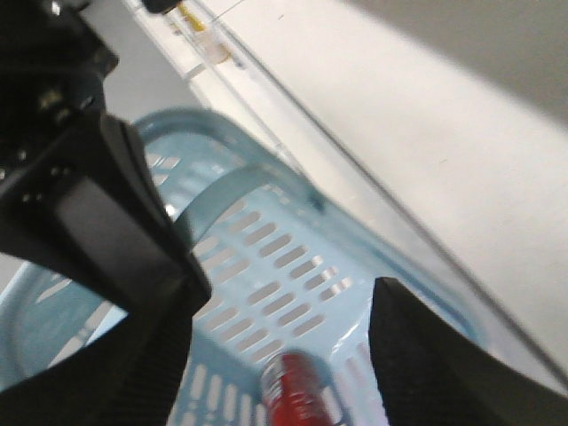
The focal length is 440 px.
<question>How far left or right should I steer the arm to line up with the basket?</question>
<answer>11 millimeters right</answer>
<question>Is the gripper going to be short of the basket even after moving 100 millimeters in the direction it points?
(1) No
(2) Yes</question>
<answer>(2) Yes</answer>
